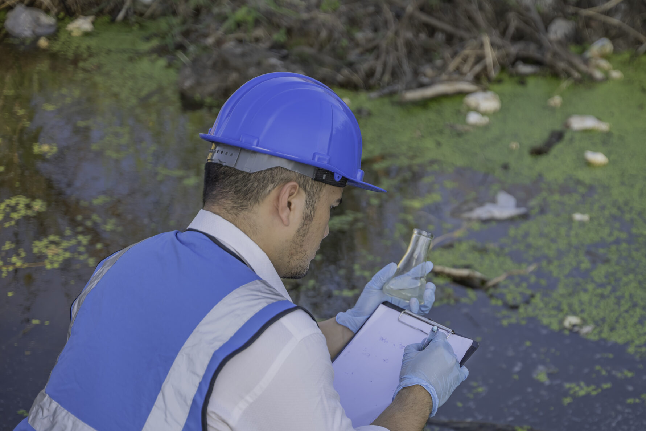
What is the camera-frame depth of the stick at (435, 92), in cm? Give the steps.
Edges: (399, 98), (477, 85)
Actual size across the view ≈ 31.4 cm
Size in pixels = √((477 - 399)² + (98 - 85)²) = 79 px
Focal length ≈ 1700 px
Distance from the camera = focal length · actual size / size in pixels = 1700 · 31.4 / 79 = 675.7 cm
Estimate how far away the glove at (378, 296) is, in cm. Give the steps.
Edges: (335, 316), (435, 291)
Actual size across the view ≈ 16.7 cm
Size in pixels = √((435 - 335)² + (316 - 291)²) = 103 px
Distance from the camera = focal length · actual size / size in pixels = 1700 · 16.7 / 103 = 275.6 cm
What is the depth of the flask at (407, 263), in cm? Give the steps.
Edges: (424, 230), (401, 298)
Actual size across the view ≈ 11.6 cm
Size in pixels = √((424 - 401)² + (298 - 230)²) = 72 px
Distance from the camera = focal length · actual size / size in pixels = 1700 · 11.6 / 72 = 273.9 cm
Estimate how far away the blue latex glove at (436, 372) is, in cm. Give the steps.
Edges: (446, 338), (395, 396)
Actual size across the view ≈ 11.7 cm
Size in pixels = √((446 - 395)² + (396 - 338)²) = 77 px
Distance from the camera = focal length · actual size / size in pixels = 1700 · 11.7 / 77 = 258.3 cm
